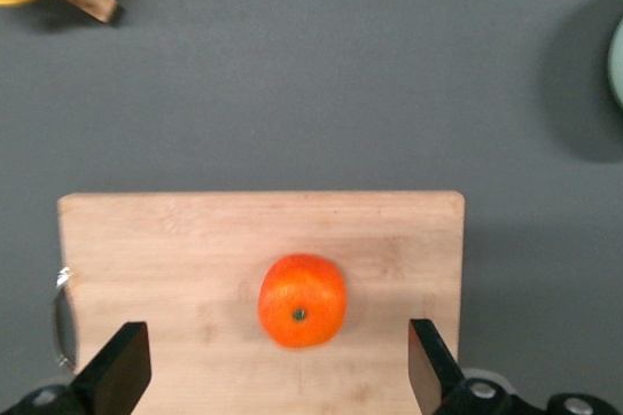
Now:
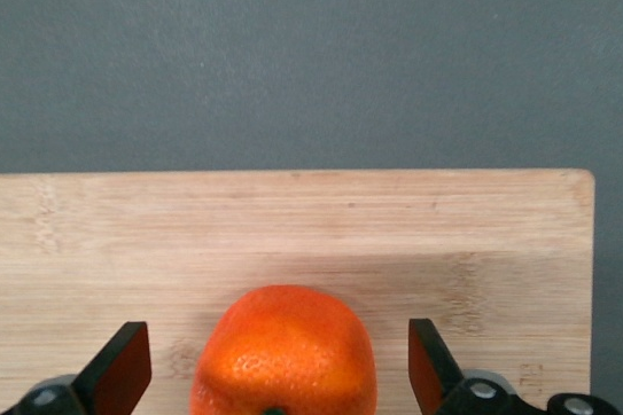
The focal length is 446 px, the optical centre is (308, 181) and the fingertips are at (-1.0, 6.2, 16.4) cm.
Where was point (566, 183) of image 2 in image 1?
[448, 201]
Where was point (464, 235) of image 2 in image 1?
[394, 228]
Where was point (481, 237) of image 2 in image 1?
[403, 229]
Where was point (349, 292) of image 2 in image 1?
[333, 256]
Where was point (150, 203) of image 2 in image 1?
[227, 210]
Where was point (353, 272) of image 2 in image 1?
[335, 246]
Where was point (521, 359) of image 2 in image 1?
[423, 292]
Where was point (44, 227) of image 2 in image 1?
[169, 223]
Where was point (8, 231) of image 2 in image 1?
[150, 225]
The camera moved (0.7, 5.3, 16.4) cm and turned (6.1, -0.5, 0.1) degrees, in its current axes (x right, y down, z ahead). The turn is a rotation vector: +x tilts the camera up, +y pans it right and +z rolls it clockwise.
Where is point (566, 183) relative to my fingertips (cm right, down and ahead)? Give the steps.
Match in image 1: (448, 201)
Lens distortion: small
Without the rotation = (448, 201) rotated by (-6.1, 0.5, -0.1) degrees = (454, 249)
Shift in x = 454 − 566 = -112 px
Pixels from centre = 454 − 308 = 146 px
Depth = (focal length × move right − pixels from centre × move ahead) / shift = (446 × 0.7 − 146 × 16.4) / (-112) = (312.2 − 2394.4) / (-112) = -2082.2 / (-112) = 18.6 cm
Right of the camera = (x − centre x) × depth / focal length = (566 − 308) × 18.6 / 446 = 10.8 cm
Down from the camera = (y − centre y) × depth / focal length = (183 − 181) × 18.6 / 446 = 0.1 cm
From the fingertips = (right, down, depth) − fingertips = (10.8, 0.1, 18.6) − (-1.0, 6.2, 16.4) = (11.8, -6.1, 2.2) cm
Would the fingertips close on that exact spot? no
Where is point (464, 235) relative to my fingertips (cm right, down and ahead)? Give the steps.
Match in image 1: (394, 228)
Lens distortion: small
Without the rotation = (394, 228) rotated by (-6.1, 0.5, -0.1) degrees = (400, 277)
Shift in x = 400 − 464 = -64 px
Pixels from centre = 400 − 308 = 92 px
Depth = (focal length × move right − pixels from centre × move ahead) / shift = (446 × 0.7 − 92 × 16.4) / (-64) = (312.2 − 1508.8) / (-64) = -1196.6 / (-64) = 18.7 cm
Right of the camera = (x − centre x) × depth / focal length = (464 − 308) × 18.7 / 446 = 6.5 cm
Down from the camera = (y − centre y) × depth / focal length = (235 − 181) × 18.7 / 446 = 2.3 cm
From the fingertips = (right, down, depth) − fingertips = (6.5, 2.3, 18.7) − (-1.0, 6.2, 16.4) = (7.5, -3.9, 2.3) cm
Would the fingertips close on that exact spot? no
